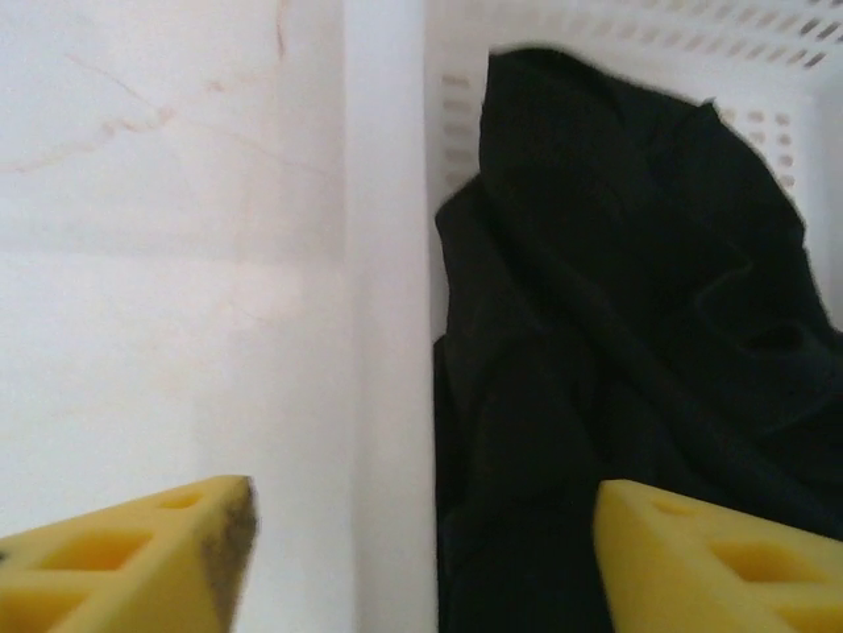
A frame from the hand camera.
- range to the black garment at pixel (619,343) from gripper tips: 5.6 cm.
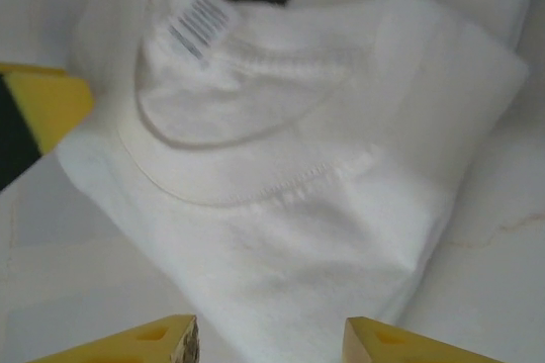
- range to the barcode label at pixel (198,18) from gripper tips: 12.9 cm.
